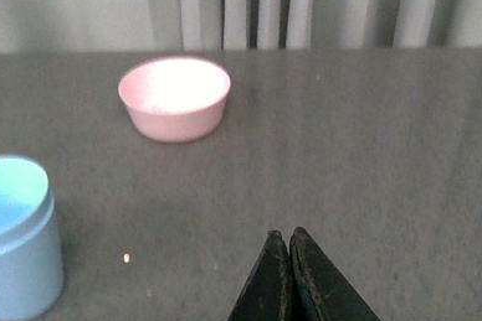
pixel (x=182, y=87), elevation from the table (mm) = 17
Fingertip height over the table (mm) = 230
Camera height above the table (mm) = 305
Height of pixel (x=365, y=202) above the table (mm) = 0
